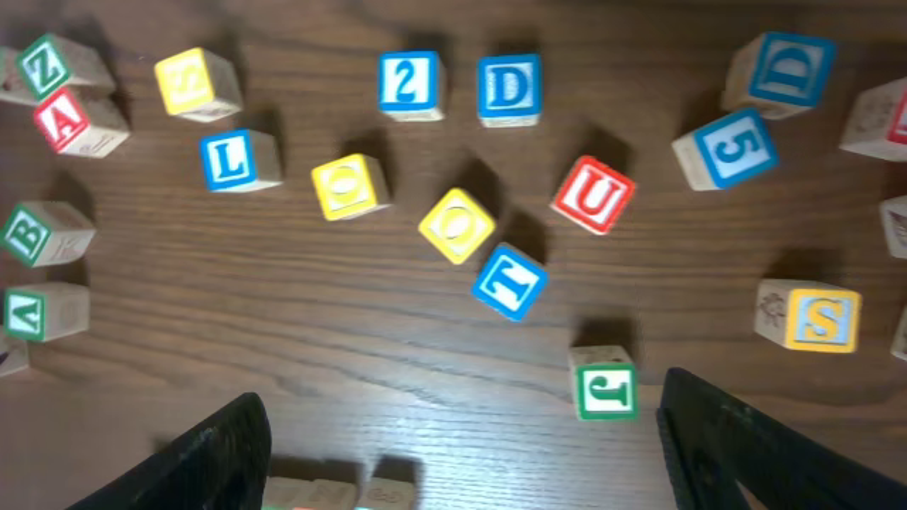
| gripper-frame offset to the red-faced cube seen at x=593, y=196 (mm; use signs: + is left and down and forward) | [-71, -2, 148] |
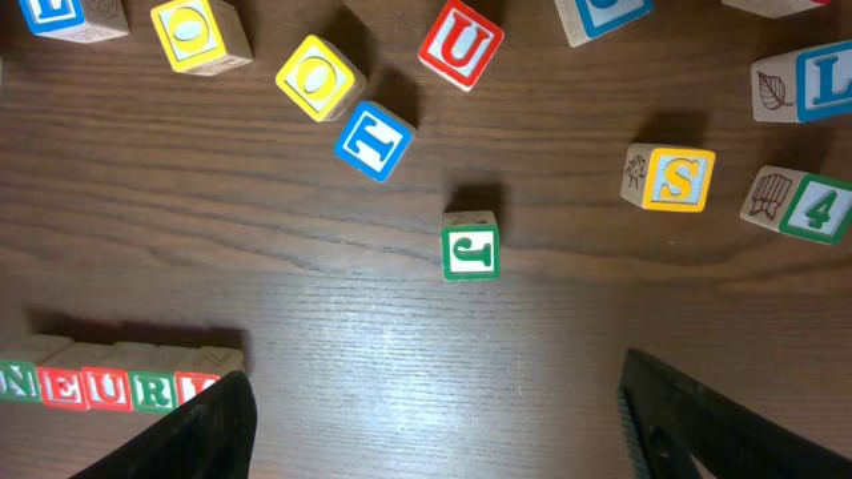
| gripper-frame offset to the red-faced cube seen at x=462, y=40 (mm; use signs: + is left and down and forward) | [-18, -71, 145] |
